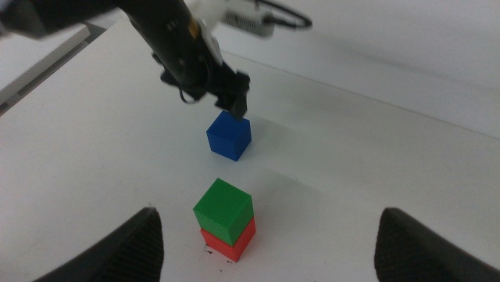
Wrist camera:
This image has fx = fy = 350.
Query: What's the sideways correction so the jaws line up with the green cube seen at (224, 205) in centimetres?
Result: left 3.7
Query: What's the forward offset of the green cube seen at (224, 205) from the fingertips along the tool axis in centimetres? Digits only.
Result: 25.5
